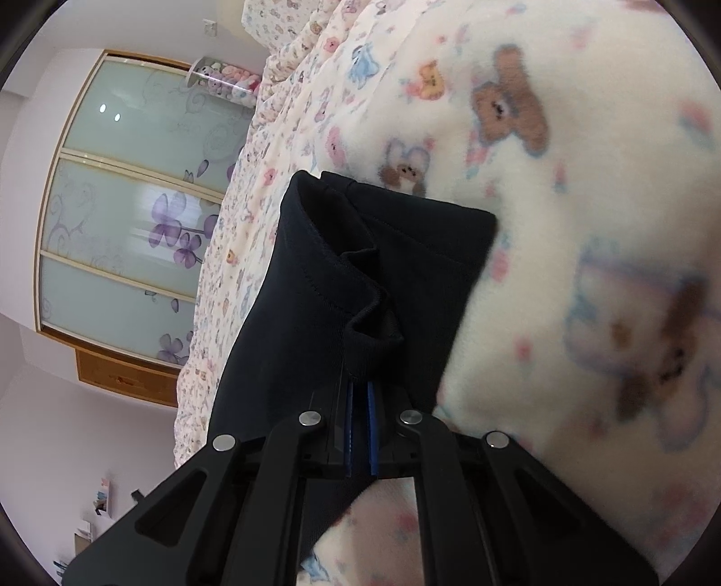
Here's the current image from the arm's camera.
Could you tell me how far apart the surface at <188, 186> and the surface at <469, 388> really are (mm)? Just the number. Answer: 2251
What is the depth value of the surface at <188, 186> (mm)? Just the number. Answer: 1692
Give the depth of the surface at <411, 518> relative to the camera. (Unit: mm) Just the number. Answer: 72
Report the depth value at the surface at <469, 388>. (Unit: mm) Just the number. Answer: 73
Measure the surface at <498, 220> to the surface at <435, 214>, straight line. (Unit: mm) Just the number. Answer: 25
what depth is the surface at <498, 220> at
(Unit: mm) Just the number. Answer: 71
